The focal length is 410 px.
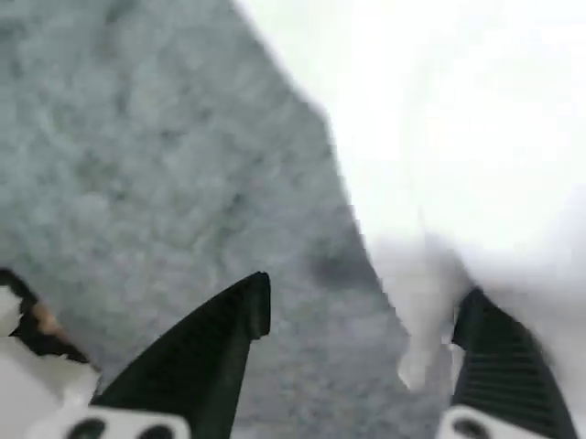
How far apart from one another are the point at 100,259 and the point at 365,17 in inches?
5.21

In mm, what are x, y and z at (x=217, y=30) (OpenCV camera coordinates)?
(-20, -46, 101)

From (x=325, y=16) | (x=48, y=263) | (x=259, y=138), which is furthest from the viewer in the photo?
(x=48, y=263)

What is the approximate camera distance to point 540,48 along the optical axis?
8.4 cm

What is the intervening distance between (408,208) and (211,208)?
0.202ft

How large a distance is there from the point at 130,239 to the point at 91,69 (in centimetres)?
6.0

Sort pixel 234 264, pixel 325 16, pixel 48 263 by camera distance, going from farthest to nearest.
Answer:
pixel 48 263, pixel 234 264, pixel 325 16

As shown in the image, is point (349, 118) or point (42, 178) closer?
point (349, 118)

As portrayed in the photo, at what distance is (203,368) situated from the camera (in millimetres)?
91

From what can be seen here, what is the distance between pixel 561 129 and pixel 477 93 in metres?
0.020

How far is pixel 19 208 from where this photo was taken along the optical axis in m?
0.160

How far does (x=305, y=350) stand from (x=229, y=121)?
0.303 feet

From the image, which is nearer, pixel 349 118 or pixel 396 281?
pixel 349 118

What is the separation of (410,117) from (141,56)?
0.236 ft

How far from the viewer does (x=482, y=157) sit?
9.8 centimetres

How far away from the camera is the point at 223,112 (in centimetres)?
11.2

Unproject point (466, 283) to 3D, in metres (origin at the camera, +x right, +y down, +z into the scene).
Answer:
(0.048, 0.019, 0.120)

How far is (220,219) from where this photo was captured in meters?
0.134

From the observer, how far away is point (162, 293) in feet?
0.537

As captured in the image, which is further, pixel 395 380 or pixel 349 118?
pixel 395 380

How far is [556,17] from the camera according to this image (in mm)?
80

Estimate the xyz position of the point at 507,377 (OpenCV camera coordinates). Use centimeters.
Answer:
(4.2, 3.2, 8.5)

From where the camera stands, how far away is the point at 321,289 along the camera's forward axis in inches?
5.46
